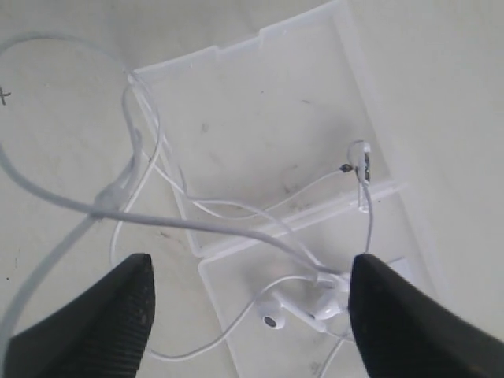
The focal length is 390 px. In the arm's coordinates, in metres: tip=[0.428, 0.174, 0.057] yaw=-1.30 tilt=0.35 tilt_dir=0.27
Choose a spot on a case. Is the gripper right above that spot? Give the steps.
Case: at (268, 103)
Going straight down, the gripper lands at: (250, 236)
Gap right in the picture ≈ 0.008 m
Gap up in the picture ≈ 0.070 m
Picture right, in the arm's axes = (cos(yaw), sin(yaw)) = (cos(-1.30), sin(-1.30)) = (0.267, -0.964)
Picture up, in the arm's axes = (-sin(yaw), cos(yaw)) = (0.964, 0.267)
Move = gap right × picture right + gap up × picture up = 0.008 × (0.267, -0.964) + 0.070 × (0.964, 0.267) = (0.070, 0.011) m
Target = tip + move = (0.428, 0.174) + (0.070, 0.011) = (0.498, 0.185) m
Length of the move = √(0.070² + 0.011²) = 0.071 m
Lined up (within 0.02 m)? 0.071 ≥ 0.02, so no
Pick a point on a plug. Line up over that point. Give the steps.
Plug: at (363, 157)
Going straight down, the gripper lands at: (250, 236)
Gap right in the picture ≈ 0.060 m
Gap up in the picture ≈ 0.043 m
Picture right, in the arm's axes = (cos(yaw), sin(yaw)) = (cos(-1.30), sin(-1.30)) = (0.267, -0.964)
Picture up, in the arm's axes = (-sin(yaw), cos(yaw)) = (0.964, 0.267)
Move = gap right × picture right + gap up × picture up = 0.060 × (0.267, -0.964) + 0.043 × (0.964, 0.267) = (0.057, -0.046) m
Target = tip + move = (0.428, 0.174) + (0.057, -0.046) = (0.485, 0.128) m
Length of the move = √(0.057² + (-0.046)²) = 0.073 m
Lined up before the move (within 0.02 m)? 0.073 ≥ 0.02, so no
